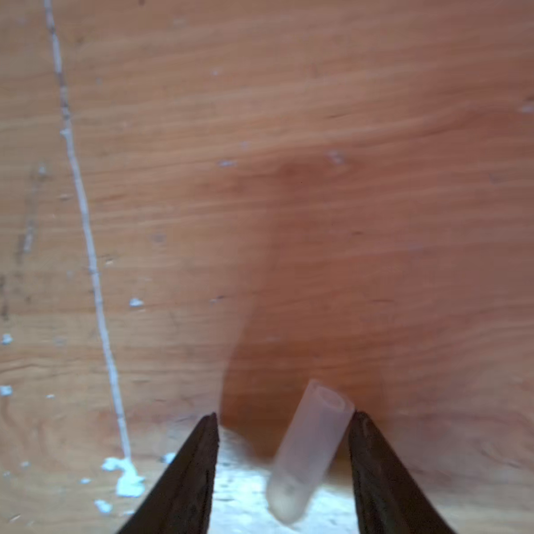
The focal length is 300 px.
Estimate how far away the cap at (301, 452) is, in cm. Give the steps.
Real size ≈ 1.7 cm
Endpoints: (280, 443), (330, 466)
Size in pixels = √((330 − 280)² + (466 − 443)²) = 55 px
Depth = focal length × real size ÷ size in pixels = 300 × 1.7 ÷ 55 = 9.3 cm
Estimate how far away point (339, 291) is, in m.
0.10
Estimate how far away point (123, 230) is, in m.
0.11
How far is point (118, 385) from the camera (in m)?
0.11
